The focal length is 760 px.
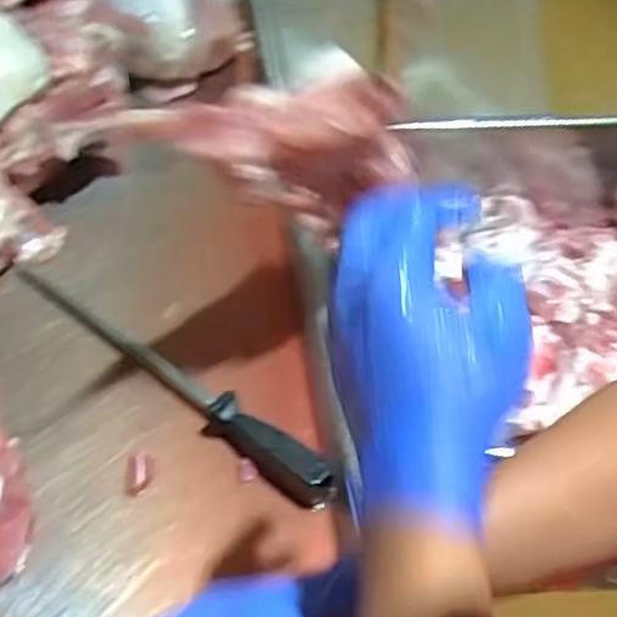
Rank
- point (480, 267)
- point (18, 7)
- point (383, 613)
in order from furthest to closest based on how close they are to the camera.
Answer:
point (18, 7)
point (480, 267)
point (383, 613)

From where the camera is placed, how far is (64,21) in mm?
996

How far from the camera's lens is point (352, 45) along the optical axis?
1980mm

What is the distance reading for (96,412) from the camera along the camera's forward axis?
0.673m

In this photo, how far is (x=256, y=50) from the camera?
1148 mm

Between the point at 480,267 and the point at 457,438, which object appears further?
the point at 480,267

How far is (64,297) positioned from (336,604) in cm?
50.4

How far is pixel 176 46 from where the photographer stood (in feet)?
3.379

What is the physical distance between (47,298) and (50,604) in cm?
31.9

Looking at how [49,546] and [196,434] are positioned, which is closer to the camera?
[49,546]

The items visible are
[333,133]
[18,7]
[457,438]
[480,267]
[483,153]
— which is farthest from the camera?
[483,153]

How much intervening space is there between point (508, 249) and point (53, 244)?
2.247ft

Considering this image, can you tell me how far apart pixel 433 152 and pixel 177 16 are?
467mm

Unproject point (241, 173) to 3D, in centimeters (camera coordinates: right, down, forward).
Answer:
(-4.7, -9.5, 53.6)

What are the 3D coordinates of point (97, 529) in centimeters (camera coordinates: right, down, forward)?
(-16.4, 17.1, 59.1)

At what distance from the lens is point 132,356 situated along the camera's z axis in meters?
0.708

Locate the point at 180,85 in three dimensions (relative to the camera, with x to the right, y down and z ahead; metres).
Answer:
(-0.179, -0.311, 1.055)

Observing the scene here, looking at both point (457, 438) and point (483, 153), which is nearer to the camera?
point (457, 438)

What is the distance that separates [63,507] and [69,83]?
511mm

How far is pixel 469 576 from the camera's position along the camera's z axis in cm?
26.1

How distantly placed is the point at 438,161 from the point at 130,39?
534 millimetres

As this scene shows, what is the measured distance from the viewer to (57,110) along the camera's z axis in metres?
0.810

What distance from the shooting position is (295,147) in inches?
21.59
